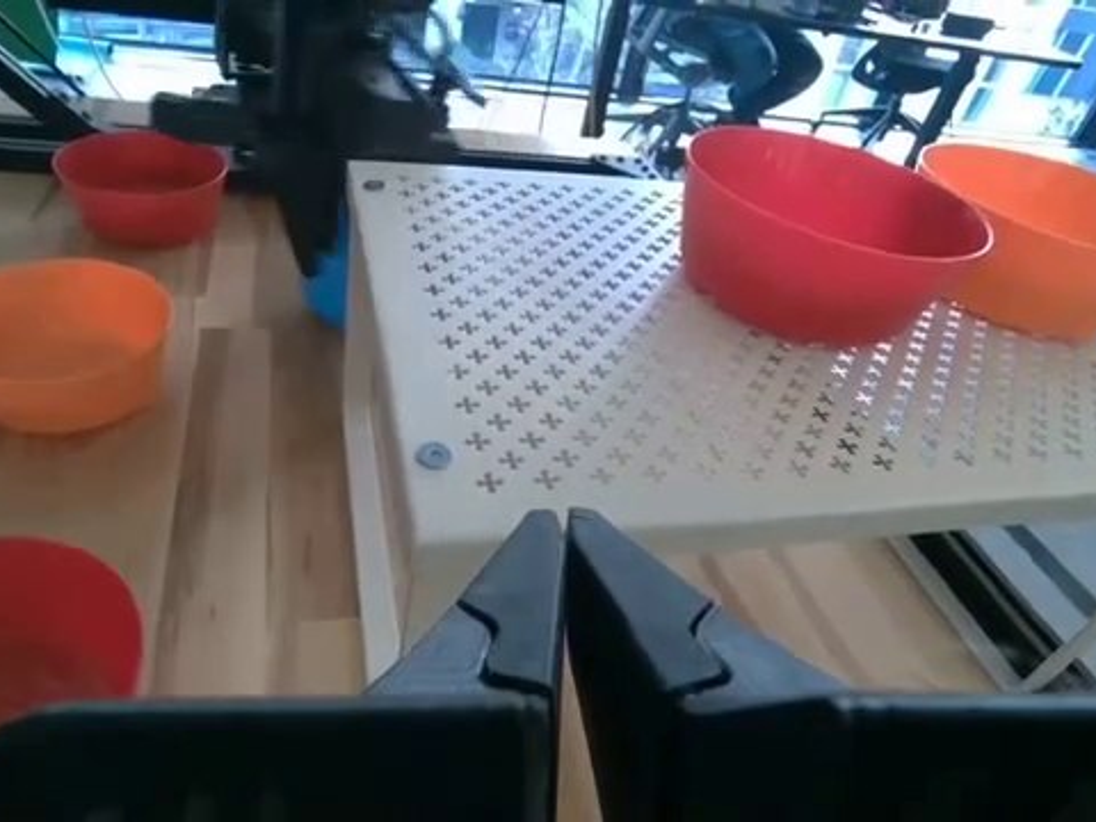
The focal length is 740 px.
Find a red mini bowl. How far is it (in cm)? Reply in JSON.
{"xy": [836, 250], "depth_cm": 23.9}
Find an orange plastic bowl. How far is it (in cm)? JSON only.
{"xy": [44, 334], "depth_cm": 42.7}
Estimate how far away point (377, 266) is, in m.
0.27
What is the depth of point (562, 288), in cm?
27.9
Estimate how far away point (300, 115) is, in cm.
39.7
